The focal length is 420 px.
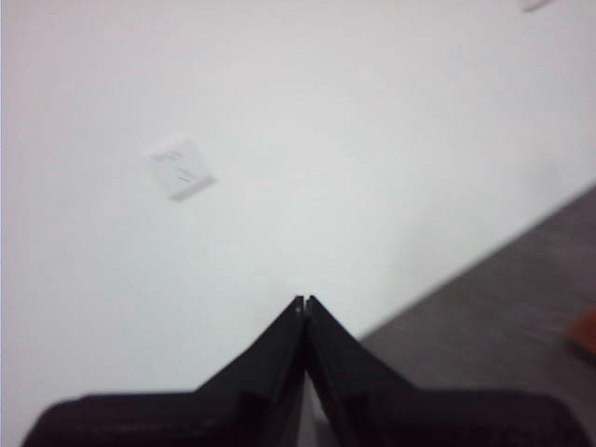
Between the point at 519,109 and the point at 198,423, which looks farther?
the point at 519,109

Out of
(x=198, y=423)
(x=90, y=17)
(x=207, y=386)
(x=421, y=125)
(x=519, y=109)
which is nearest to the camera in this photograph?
(x=198, y=423)

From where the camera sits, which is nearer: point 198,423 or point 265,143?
point 198,423

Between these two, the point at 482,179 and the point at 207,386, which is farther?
the point at 482,179

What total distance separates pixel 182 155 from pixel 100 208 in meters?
0.171

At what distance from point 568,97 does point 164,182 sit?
37.35 inches

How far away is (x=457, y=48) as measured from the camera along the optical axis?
35.61 inches

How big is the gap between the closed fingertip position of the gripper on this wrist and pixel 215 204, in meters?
0.705

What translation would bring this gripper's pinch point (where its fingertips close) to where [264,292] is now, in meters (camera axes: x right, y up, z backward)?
(-0.085, -0.116, -0.746)

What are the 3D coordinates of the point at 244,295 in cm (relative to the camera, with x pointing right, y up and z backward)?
(-12.4, -14.6, -86.5)

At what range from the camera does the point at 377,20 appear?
84.1cm

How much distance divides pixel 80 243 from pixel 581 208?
1095 millimetres

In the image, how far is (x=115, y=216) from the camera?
76.4 cm

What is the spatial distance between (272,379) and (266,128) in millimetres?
765

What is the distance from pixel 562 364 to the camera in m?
0.667

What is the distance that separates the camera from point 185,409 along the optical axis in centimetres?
5.5

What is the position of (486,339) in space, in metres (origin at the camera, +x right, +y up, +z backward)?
(0.335, -0.213, -0.786)

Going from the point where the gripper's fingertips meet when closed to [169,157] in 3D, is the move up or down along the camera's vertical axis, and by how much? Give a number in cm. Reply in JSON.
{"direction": "up", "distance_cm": 14.8}

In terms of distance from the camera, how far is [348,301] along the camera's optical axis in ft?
3.105

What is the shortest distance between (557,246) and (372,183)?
0.433m

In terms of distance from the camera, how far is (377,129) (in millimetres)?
885

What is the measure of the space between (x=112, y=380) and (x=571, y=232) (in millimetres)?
1019

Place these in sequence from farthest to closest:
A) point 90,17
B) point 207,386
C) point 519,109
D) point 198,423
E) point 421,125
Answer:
point 519,109
point 421,125
point 90,17
point 207,386
point 198,423

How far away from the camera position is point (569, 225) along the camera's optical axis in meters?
0.979

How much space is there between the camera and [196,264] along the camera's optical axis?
0.824 metres

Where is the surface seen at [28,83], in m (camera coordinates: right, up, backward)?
(-0.449, 0.229, -0.689)

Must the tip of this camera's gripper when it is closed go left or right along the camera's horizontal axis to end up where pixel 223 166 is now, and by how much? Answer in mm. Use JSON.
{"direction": "left", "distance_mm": 154}
